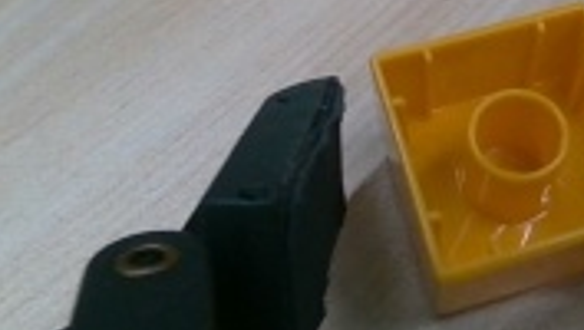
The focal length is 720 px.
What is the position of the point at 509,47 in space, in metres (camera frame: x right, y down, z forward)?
(0.029, -0.015, 0.091)

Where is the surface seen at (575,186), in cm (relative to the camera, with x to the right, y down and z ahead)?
(3.8, 0.3, 9.1)

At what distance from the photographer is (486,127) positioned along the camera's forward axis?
90 mm

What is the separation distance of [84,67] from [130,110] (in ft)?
0.042

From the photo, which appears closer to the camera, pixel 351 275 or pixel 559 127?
pixel 559 127

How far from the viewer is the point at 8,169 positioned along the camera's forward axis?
0.126 meters

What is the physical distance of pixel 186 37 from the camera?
131 millimetres

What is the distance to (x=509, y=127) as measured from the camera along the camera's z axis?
91mm

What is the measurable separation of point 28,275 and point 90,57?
38mm

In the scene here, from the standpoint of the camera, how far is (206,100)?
0.411ft

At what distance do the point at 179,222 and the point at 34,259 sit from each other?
0.022m

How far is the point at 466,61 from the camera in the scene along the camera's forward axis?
0.091 meters

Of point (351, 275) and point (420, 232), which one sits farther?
point (351, 275)

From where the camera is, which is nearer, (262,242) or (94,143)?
(262,242)

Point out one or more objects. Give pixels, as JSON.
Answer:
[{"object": "yellow building brick", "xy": [526, 156]}]

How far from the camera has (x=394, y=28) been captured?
0.125 meters

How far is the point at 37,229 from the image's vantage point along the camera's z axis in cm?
12.1
